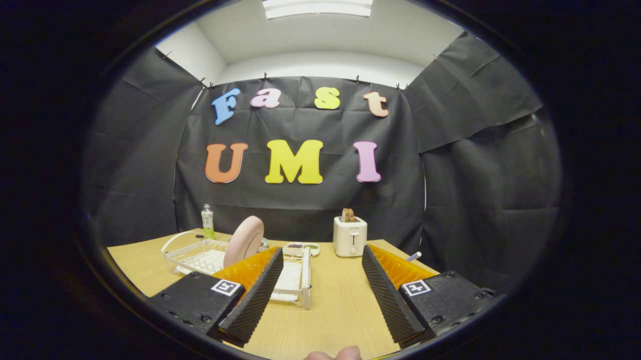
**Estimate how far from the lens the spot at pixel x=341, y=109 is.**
107.3 cm.

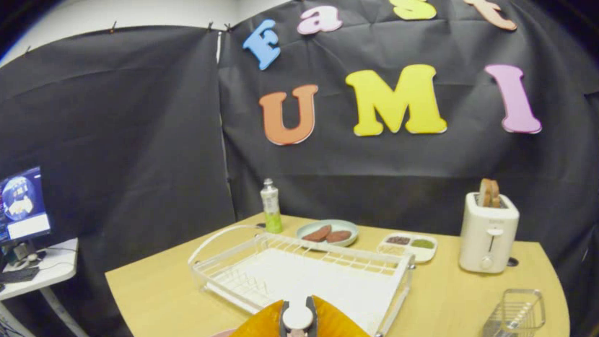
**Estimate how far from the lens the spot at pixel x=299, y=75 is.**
100.1 cm.

